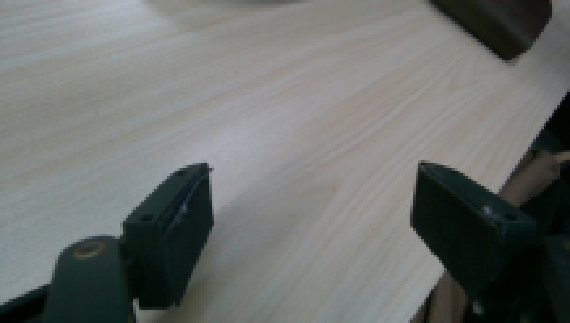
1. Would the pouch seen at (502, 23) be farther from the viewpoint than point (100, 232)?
yep
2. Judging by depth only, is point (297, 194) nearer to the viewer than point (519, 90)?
yep
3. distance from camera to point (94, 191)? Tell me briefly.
Around 118 mm.
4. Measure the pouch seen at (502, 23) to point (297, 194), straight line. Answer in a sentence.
I'd say 254 mm.
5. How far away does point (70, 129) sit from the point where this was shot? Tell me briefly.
About 125 mm.
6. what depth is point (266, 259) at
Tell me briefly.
Depth: 128 mm.
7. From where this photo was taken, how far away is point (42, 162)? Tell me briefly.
Depth: 117 mm.
